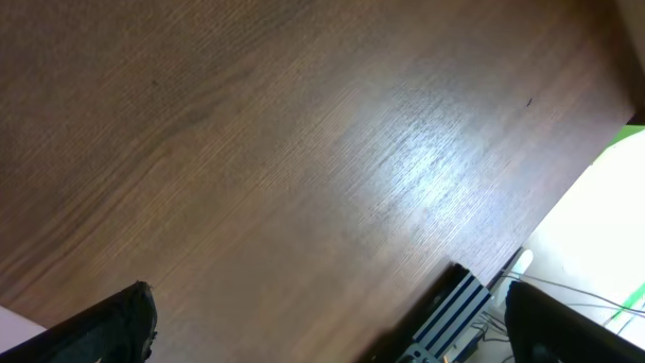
Q1. Estimate the distance between the camera and the spot at pixel [192, 117]. Answer in a sentence.
A1. The spot at pixel [192, 117] appears at a camera distance of 11.5 inches.

Q2. The spot at pixel [291, 283] and the spot at pixel [119, 239]: which is further from the camera? Answer in a sentence.
A2. Checking the spot at pixel [291, 283] against the spot at pixel [119, 239], the farther from the camera turns out to be the spot at pixel [291, 283].

Q3. From the camera, how far is the spot at pixel [609, 1]? Answer in a sentence.
A3. The estimated depth of the spot at pixel [609, 1] from the camera is 16.4 inches.

Q4. Is the spot at pixel [437, 1] nearer than 24 inches to the camera or not? (yes/no)
A4. Yes

Q5. i need the depth for the spot at pixel [372, 265]
Answer in a sentence.
A5. The spot at pixel [372, 265] appears at a camera distance of 15.2 inches.

Q6. Estimate the camera's range to the spot at pixel [340, 296]. Answer in a sentence.
A6. From the viewpoint of this photo, the spot at pixel [340, 296] is 15.0 inches away.

Q7. If I drew a straight line from the spot at pixel [609, 1] to the spot at pixel [437, 1], how long would it be? Answer in a sentence.
A7. The vector from the spot at pixel [609, 1] to the spot at pixel [437, 1] has a length of 9.9 inches.

